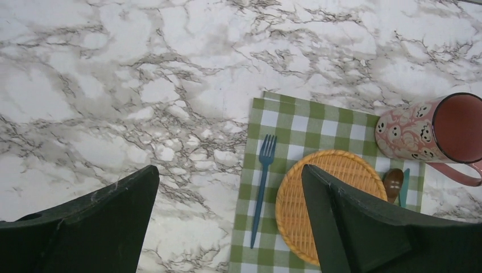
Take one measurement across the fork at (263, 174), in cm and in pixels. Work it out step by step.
Physical span: about 17.7 cm
Opposite edges: (252, 247), (270, 134)
Span in pixels = sqrt((270 - 252)^2 + (247 - 134)^2) = 114 px
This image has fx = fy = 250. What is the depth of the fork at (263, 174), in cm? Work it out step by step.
Distance from the camera = focal length * physical span / span in pixels = 250 * 17.7 / 114 = 38.8 cm
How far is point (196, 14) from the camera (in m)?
0.394
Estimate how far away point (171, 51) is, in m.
0.387
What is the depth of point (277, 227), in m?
0.367
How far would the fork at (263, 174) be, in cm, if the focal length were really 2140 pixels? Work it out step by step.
Distance from the camera = focal length * physical span / span in pixels = 2140 * 17.7 / 114 = 332.3 cm
